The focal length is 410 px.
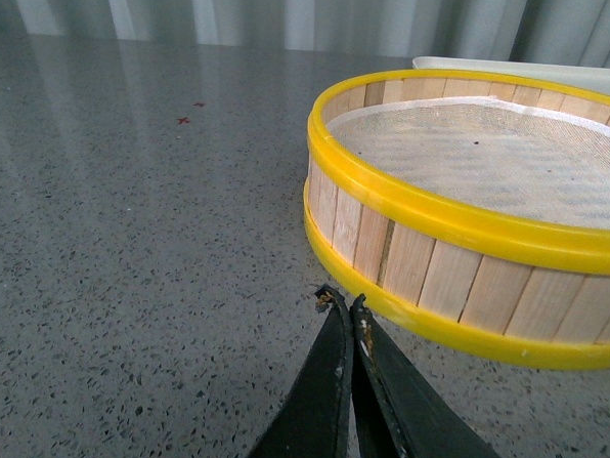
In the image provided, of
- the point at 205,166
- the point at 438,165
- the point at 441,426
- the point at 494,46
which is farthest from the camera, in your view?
the point at 494,46

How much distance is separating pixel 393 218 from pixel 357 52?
617mm

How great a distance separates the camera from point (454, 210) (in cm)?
14.9

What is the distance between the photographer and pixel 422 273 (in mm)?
169

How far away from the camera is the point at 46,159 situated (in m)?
0.317

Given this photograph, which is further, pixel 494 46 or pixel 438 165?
pixel 494 46

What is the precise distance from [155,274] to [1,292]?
71 mm

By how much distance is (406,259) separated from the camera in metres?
0.171

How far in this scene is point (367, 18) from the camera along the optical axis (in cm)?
67.0

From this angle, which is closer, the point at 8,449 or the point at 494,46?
the point at 8,449

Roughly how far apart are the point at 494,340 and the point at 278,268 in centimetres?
10.9

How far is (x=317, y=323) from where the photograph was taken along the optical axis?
188 millimetres

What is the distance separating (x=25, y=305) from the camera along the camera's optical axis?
0.189 metres

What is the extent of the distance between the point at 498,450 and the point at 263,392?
8.7cm

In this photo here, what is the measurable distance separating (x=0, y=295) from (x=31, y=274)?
0.017 metres

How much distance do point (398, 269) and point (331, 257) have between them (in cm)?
4.3

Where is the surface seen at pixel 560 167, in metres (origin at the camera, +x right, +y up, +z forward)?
(0.171, 0.041, 0.272)

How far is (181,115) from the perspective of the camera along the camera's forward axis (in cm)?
41.1

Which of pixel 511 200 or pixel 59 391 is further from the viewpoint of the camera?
pixel 511 200

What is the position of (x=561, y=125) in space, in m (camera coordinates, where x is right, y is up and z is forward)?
(0.190, 0.076, 0.300)

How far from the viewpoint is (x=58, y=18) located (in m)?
0.691

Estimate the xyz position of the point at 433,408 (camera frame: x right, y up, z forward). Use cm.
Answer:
(2.1, -2.9, 6.6)

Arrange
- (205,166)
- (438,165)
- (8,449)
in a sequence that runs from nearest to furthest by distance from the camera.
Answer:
(8,449), (438,165), (205,166)
